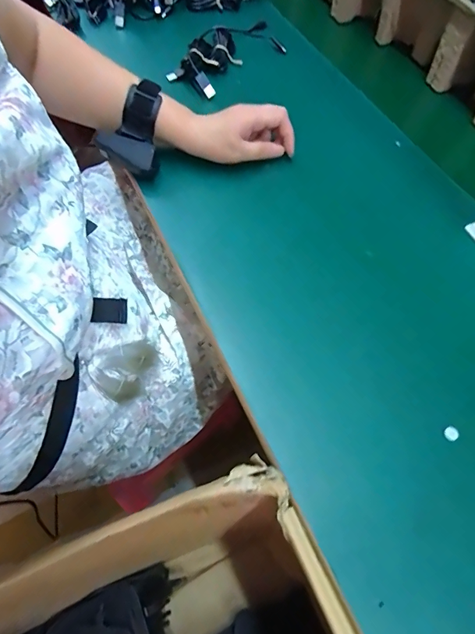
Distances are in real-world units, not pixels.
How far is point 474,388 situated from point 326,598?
0.858 feet

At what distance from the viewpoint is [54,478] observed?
0.394m

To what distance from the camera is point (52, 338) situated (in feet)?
0.720

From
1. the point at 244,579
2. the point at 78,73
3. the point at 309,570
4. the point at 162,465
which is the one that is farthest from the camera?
the point at 162,465

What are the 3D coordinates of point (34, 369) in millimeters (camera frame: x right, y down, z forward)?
(-116, 30, 217)

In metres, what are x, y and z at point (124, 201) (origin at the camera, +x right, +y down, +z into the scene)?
(-0.164, -0.166, 0.545)

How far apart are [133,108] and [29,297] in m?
0.277

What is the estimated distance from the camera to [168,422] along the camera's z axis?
488 mm

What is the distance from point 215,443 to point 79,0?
93.8 centimetres

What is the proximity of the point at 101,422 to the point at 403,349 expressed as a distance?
34.1cm

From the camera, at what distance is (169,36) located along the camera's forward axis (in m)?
0.633

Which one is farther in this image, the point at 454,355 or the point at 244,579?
the point at 244,579

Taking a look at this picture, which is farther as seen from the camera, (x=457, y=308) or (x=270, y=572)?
(x=270, y=572)

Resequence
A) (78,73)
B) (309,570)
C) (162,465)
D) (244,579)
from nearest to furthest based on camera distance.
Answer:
(309,570)
(78,73)
(244,579)
(162,465)

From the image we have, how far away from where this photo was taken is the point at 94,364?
1.158 feet

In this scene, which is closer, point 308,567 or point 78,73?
point 308,567

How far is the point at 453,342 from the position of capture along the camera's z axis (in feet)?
1.333

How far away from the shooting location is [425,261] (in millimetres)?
432

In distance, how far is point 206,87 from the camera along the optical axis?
1.676ft

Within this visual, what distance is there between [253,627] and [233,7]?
0.925 metres

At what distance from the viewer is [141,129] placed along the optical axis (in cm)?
41.5

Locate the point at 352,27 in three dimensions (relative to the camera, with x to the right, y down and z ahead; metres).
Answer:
(0.198, -0.498, 0.649)

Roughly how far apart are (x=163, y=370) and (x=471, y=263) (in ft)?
1.224
